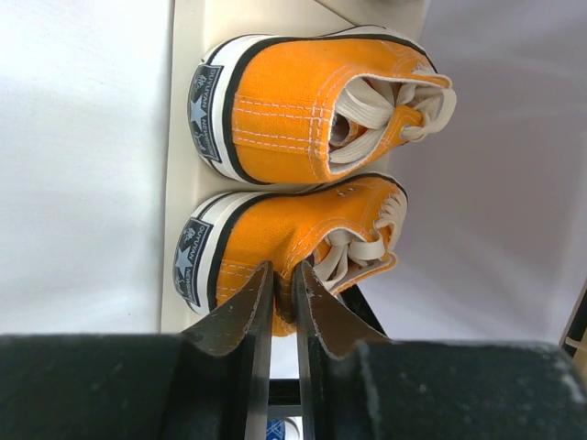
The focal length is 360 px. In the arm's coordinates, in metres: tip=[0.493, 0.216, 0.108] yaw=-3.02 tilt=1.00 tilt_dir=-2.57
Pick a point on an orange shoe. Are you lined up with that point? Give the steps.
Orange shoe: at (343, 225)
Spot straight below the gripper: (173, 223)
Offset right in the picture ≈ 0.041 m
Offset up in the picture ≈ 0.006 m
Picture right, in the arm's axes = (cos(yaw), sin(yaw)) = (cos(-3.02), sin(-3.02)) = (-0.993, -0.121)
Picture up, in the arm's axes = (-sin(yaw), cos(yaw)) = (0.121, -0.993)
Move = offset right * picture right + offset up * picture up = 0.041 * (-0.993, -0.121) + 0.006 * (0.121, -0.993) = (-0.040, -0.011) m
New position = tip + move = (0.493, 0.216) + (-0.040, -0.011) = (0.453, 0.205) m
Length of the move = sqrt((-0.040)^2 + (-0.011)^2) = 0.041 m
Lined up (within 0.02 m)? 0.041 >= 0.02, so no
